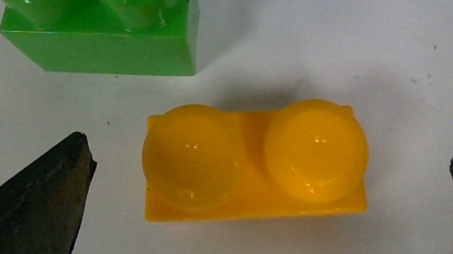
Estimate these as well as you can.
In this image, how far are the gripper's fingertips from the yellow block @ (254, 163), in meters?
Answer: 0.022 m in a straight line.
